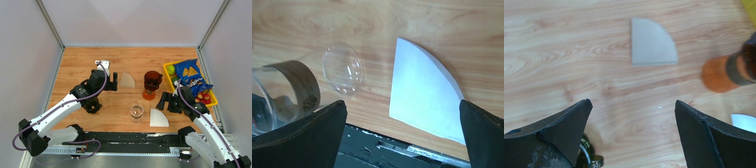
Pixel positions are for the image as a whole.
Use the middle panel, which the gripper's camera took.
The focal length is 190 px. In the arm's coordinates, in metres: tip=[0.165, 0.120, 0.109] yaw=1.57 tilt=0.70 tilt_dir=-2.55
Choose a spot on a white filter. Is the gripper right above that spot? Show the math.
White filter: at (423, 94)
Spot straight below the gripper: (432, 72)
Gap right in the picture ≈ -0.010 m
Gap up in the picture ≈ -0.030 m
Picture right, in the arm's axes = (cos(yaw), sin(yaw)) = (cos(1.57), sin(1.57)) = (0.001, 1.000)
Picture up, in the arm's axes = (-sin(yaw), cos(yaw)) = (-1.000, 0.001)
Move = gap right · picture right + gap up · picture up = -0.010 · (0.001, 1.000) + (-0.030) · (-1.000, 0.001) = (0.030, -0.010) m
New position = tip + move = (0.165, 0.120) + (0.030, -0.010) = (0.195, 0.110) m
Distance to move = √(0.030² + (-0.010)²) = 0.032 m
Lined up (within 0.02 m)? 0.032 ≥ 0.02, so no
